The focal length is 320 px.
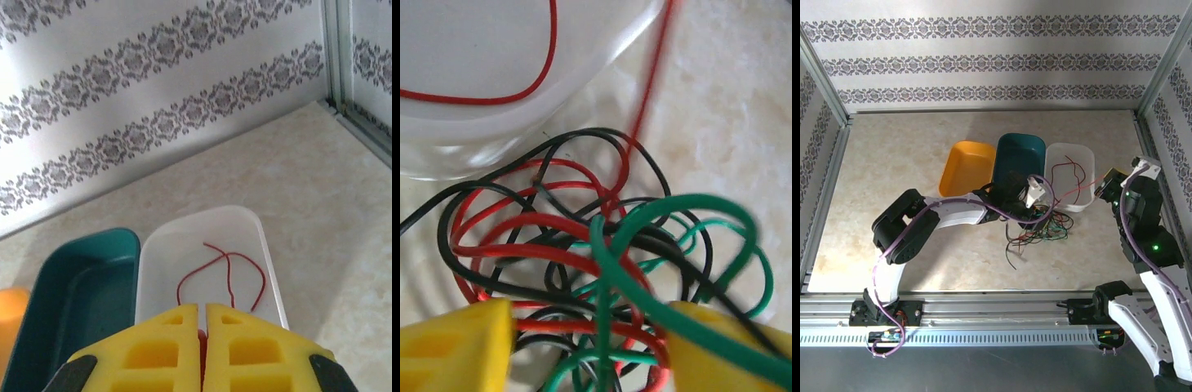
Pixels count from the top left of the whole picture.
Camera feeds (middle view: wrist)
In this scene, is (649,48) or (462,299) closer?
(462,299)

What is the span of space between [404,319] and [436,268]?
0.021 metres

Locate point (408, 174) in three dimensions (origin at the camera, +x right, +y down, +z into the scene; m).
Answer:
(-0.076, -0.009, 0.127)

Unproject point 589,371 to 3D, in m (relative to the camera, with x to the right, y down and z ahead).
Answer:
(-0.003, 0.068, 0.123)

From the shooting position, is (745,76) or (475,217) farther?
(745,76)

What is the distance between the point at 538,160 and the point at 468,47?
6.9 cm

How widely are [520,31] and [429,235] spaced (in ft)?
0.401

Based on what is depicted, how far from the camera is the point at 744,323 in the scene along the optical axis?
0.076 meters

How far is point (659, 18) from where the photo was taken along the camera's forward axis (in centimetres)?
24.2

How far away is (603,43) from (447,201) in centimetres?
9.0

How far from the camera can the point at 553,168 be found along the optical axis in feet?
0.535

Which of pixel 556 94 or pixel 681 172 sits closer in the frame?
pixel 556 94

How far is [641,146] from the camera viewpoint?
0.192m

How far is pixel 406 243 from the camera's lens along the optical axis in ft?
0.408

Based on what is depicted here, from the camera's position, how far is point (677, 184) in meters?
0.195

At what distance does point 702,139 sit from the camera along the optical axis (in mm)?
217

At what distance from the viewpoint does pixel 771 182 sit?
0.767 feet
